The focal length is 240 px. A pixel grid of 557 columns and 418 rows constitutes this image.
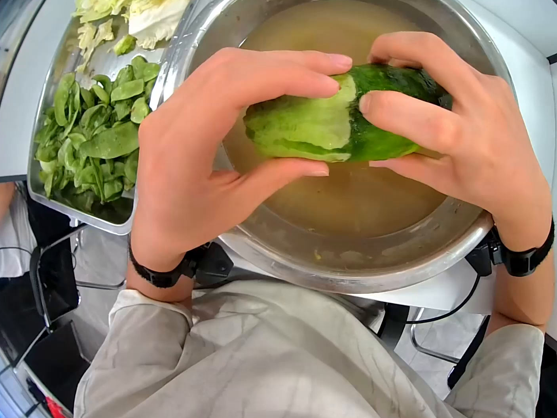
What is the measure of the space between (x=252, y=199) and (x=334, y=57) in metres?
0.093

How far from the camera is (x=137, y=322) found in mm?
231

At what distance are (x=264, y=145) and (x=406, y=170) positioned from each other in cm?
10.8

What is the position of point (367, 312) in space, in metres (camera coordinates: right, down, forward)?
(0.165, 0.197, 0.409)

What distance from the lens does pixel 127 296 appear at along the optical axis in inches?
10.45

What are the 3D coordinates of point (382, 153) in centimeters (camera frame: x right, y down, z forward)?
(6.0, -3.3, 13.2)

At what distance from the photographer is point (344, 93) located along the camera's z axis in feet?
0.358

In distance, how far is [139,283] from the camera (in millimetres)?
274

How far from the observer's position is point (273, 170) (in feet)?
0.461

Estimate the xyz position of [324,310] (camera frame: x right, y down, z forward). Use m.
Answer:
(0.056, 0.130, 0.289)

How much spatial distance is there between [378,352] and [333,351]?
0.228 ft

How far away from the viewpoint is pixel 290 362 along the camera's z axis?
0.674 ft

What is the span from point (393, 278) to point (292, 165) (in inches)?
4.56

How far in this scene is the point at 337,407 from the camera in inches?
6.17

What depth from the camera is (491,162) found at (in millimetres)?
93

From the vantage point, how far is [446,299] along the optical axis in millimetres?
250

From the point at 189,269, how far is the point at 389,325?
344mm

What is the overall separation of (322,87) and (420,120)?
0.042 metres
